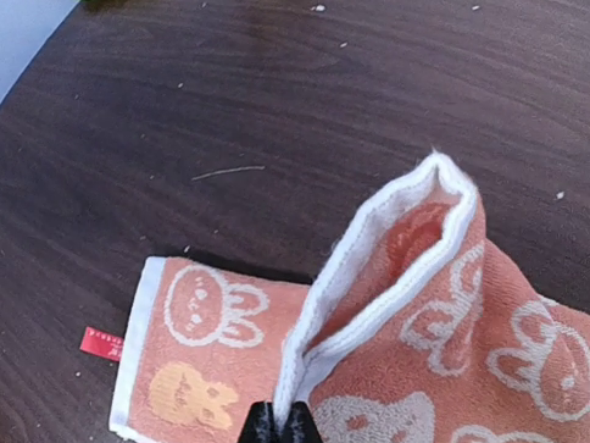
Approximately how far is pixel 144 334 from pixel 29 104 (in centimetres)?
32.8

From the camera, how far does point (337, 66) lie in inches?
12.03

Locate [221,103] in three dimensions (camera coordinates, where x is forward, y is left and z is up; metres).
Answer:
(0.318, 0.059, 0.094)

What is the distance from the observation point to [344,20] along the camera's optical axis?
324 mm

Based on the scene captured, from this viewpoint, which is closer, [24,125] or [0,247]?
[0,247]

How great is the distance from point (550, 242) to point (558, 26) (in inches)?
7.68

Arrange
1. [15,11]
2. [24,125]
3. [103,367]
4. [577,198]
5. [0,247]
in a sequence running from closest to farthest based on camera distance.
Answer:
[577,198]
[103,367]
[0,247]
[24,125]
[15,11]

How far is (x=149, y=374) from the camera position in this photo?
0.24 metres

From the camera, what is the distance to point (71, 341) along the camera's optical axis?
0.890 feet

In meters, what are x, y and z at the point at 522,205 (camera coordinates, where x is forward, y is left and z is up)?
(0.234, -0.143, 0.008)

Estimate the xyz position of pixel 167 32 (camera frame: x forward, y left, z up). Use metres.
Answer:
(0.374, 0.128, 0.190)

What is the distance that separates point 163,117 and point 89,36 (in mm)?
205

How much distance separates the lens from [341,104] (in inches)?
11.48

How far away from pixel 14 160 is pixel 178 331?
0.29m

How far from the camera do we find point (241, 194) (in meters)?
0.28

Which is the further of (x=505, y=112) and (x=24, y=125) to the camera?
(x=24, y=125)

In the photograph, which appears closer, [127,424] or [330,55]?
[127,424]

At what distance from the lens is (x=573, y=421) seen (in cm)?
15.9

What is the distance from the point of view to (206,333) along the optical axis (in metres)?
0.24

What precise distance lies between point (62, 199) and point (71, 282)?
0.08 m

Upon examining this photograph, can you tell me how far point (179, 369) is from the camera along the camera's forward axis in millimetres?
241

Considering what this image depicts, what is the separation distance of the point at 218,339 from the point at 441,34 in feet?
0.92

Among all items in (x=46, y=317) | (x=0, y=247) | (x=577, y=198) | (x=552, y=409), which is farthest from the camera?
(x=0, y=247)
